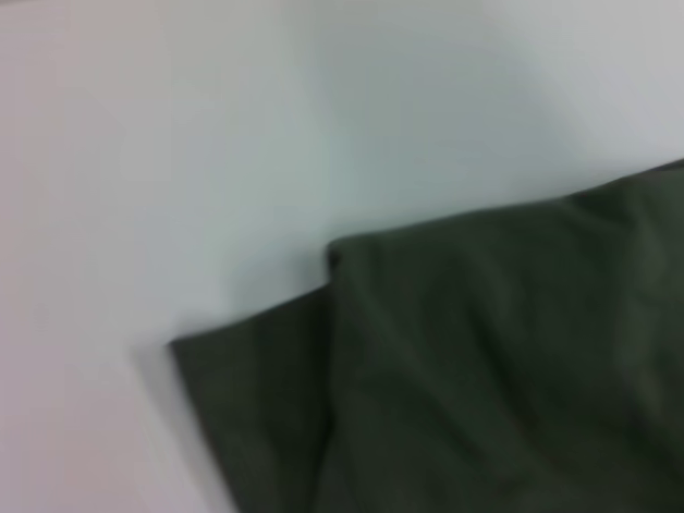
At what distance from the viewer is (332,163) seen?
28.8 cm

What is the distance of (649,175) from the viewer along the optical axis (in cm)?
30.8

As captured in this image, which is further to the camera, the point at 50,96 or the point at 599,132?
the point at 599,132

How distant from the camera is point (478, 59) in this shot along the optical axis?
0.329 metres

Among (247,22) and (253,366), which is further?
(247,22)

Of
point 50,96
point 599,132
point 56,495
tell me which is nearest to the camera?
point 56,495

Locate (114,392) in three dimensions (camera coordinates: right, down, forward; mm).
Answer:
(-80, 48, 235)

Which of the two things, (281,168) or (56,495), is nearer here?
(56,495)

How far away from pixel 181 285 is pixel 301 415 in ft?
0.220

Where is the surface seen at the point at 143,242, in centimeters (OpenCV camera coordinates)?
(-7.7, -0.5, 25.6)

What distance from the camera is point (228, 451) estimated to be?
9.12 inches

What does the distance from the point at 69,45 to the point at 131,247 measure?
0.316 feet

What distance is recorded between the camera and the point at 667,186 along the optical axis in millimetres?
301

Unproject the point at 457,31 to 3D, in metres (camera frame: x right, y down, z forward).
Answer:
(0.057, -0.112, 0.333)

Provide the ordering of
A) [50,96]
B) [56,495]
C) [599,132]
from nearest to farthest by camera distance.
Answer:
[56,495]
[50,96]
[599,132]

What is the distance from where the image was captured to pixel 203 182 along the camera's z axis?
0.271 metres

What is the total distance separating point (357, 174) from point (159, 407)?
126 millimetres

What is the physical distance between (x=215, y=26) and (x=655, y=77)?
0.225 metres

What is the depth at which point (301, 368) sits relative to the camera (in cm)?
24.4

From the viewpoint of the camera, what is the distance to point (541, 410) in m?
0.247

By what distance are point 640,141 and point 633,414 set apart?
146mm

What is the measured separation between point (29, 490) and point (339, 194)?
158 mm

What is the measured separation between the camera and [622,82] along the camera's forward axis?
1.128ft
